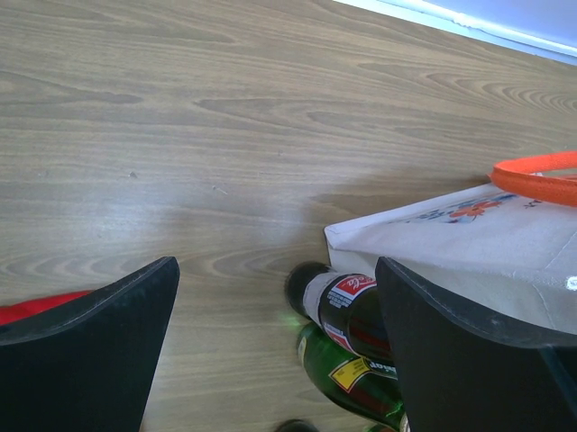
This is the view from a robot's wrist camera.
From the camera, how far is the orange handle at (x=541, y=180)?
23.8cm
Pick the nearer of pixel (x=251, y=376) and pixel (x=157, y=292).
pixel (x=157, y=292)
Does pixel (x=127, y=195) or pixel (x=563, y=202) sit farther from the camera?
pixel (x=127, y=195)
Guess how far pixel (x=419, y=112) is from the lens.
44.4cm
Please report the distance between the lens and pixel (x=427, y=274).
26.5cm
